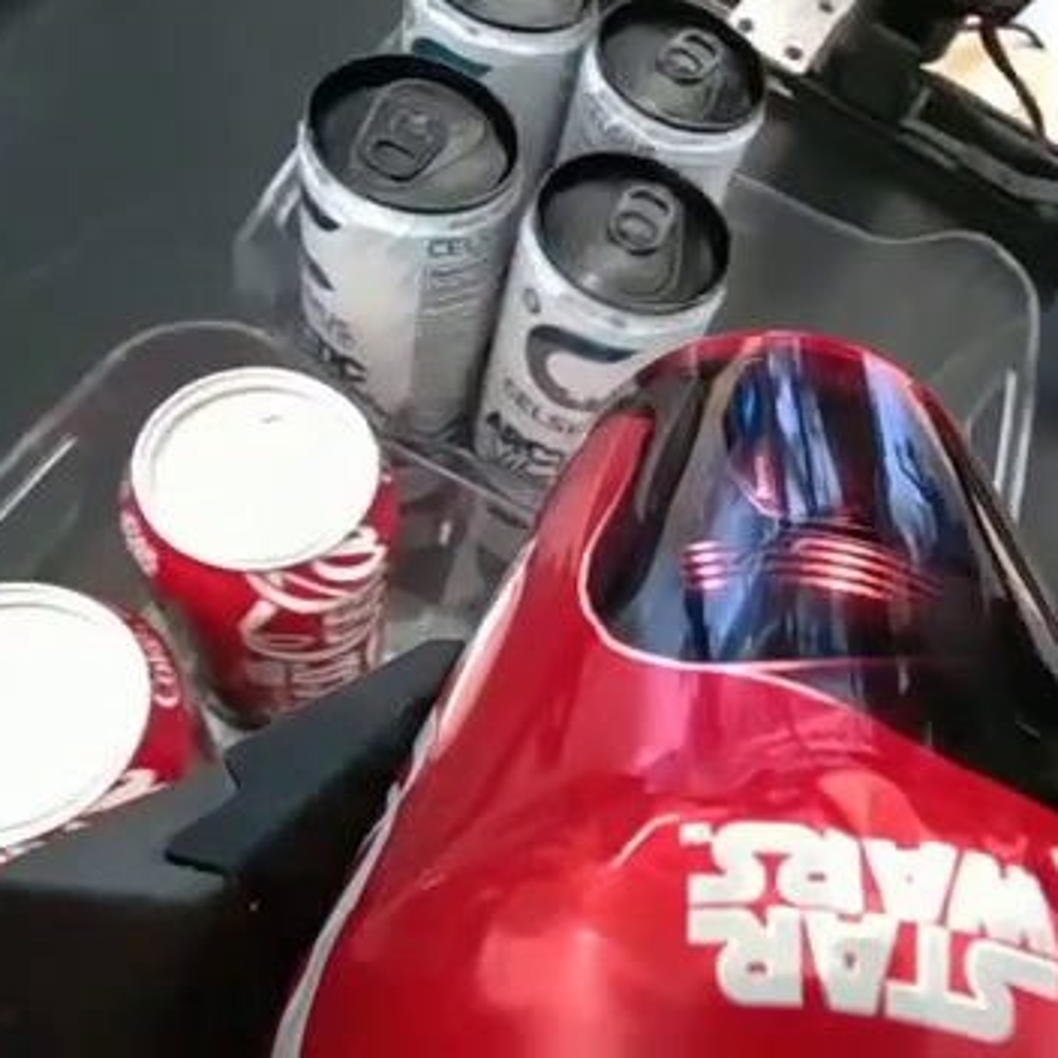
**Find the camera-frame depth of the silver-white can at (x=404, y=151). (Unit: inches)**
Approximately 9.8 inches

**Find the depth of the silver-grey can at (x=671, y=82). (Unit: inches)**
Approximately 11.4 inches

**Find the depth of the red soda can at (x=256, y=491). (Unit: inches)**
Approximately 9.1 inches

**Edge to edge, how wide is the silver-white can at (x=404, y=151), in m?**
Approximately 0.055 meters

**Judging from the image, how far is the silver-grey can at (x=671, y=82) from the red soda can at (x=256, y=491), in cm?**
Approximately 17.0 centimeters

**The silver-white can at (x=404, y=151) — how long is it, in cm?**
Approximately 10.8 centimeters

